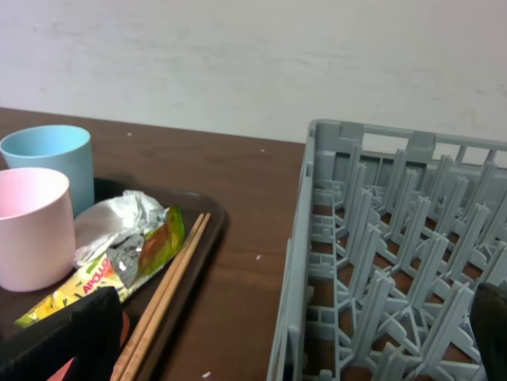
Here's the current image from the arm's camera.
Prompt: Could you estimate how far the pink cup is from the camera, in m?
Response: 0.249 m

Prompt: left or right to line up w/ the pink cup?
Response: left

